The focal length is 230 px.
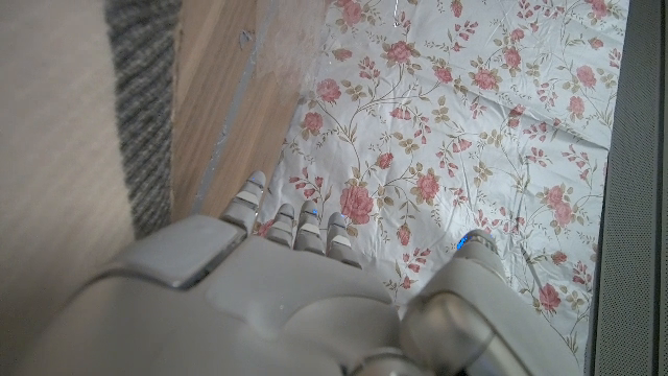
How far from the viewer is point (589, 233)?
2.031 ft

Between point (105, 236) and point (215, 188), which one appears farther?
point (215, 188)

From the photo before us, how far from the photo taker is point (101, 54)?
0.084m

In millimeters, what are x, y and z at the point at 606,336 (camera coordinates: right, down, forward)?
(1158, 562, 1004)

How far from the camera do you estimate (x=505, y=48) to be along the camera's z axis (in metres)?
0.641

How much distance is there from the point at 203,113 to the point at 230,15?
0.248 ft

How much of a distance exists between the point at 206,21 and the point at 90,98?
0.361 ft

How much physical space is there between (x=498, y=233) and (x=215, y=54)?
0.663m

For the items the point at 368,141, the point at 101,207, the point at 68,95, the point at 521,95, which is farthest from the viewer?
the point at 521,95

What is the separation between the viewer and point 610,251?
1052 mm

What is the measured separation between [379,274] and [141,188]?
1.591ft

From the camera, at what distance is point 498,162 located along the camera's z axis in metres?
0.607

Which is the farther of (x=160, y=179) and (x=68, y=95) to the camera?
(x=160, y=179)

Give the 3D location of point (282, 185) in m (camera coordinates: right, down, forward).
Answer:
(-0.129, -0.022, 0.533)

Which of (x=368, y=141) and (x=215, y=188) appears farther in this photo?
(x=368, y=141)

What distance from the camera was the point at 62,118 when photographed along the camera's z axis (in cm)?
7.8

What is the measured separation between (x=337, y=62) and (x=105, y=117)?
22.96 inches

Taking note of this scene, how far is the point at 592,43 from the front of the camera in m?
0.670

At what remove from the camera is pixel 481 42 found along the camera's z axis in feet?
2.081

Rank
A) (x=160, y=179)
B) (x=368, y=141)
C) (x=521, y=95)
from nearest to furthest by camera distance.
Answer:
(x=160, y=179)
(x=368, y=141)
(x=521, y=95)

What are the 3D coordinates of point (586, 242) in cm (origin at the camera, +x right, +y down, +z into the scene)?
(65.6, 11.5, 61.6)

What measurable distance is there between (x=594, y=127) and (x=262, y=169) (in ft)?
2.925

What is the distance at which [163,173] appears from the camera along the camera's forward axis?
0.126 meters
